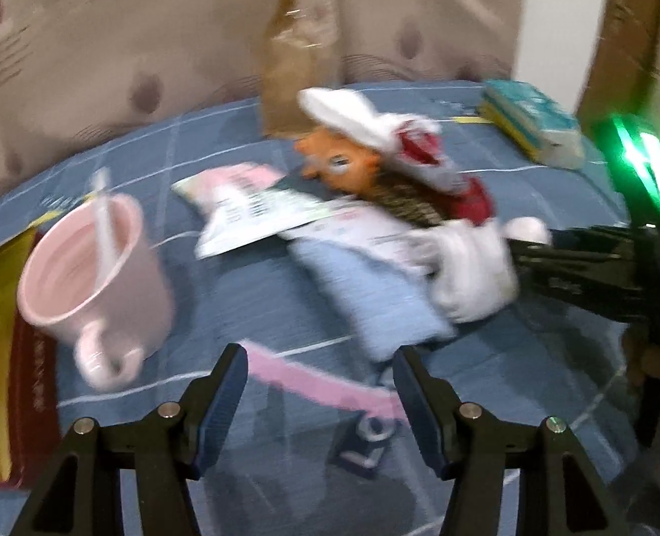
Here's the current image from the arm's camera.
For this image, determine the depth of the spot at pixel (127, 410). Use cm. Leave out the unit.
14.6

For this image, determine the depth of the spot at pixel (95, 215). Use cm. Leave out the unit.
15.7

For this image, determine the depth of the spot at pixel (314, 50). Use cm. Leave out the unit.
24.9

For this image, determine the depth of the pink mug at (89, 271). Use cm. Leave out the unit.
17.0

For this image, determine the depth of the spot at pixel (315, 503). Use cm. Leave out the unit.
12.1

For this image, determine the depth of the spot at pixel (505, 239). Use cm. Leave out the unit.
21.0

Which is the far one, the spot at pixel (498, 268) or the spot at pixel (525, 415)?
spot at pixel (498, 268)

